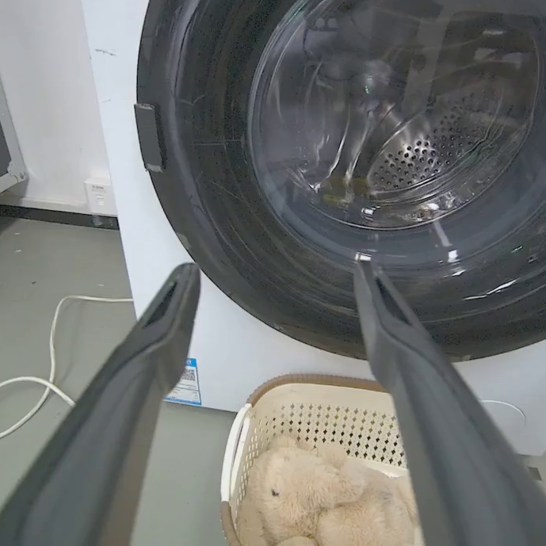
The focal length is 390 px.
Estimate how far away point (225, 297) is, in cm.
48.4
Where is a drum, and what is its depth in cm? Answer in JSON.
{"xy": [441, 143], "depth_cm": 39.4}
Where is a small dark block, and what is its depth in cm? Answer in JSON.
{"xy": [148, 139], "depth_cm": 34.3}
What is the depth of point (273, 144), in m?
0.399
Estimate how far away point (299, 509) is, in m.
0.423
